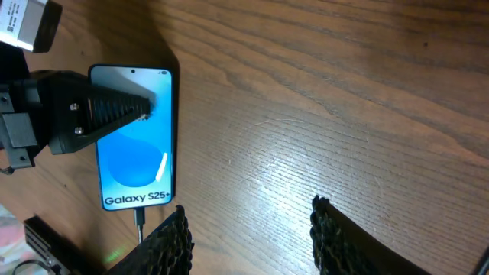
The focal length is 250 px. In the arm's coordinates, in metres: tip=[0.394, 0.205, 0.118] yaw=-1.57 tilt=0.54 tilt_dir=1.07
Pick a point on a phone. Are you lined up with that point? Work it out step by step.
Phone: at (136, 150)
Going straight down, the gripper lands at: (314, 154)
Offset right in the image: about -0.174 m
Offset up in the image: about -0.008 m
Image right, in the arm's axes = (cos(yaw), sin(yaw)) = (cos(-1.57), sin(-1.57)) = (0.001, -1.000)
Image up, in the arm's axes = (-sin(yaw), cos(yaw)) = (1.000, 0.001)
Move = offset right * image right + offset up * image up = -0.174 * (0.001, -1.000) + (-0.008) * (1.000, 0.001) = (-0.008, 0.174) m
Target = tip + move = (0.394, 0.205) + (-0.008, 0.174) = (0.386, 0.379) m
Distance to move = sqrt((-0.008)^2 + 0.174^2) = 0.174 m
Lined up (within 0.02 m)? 0.174 >= 0.02, so no
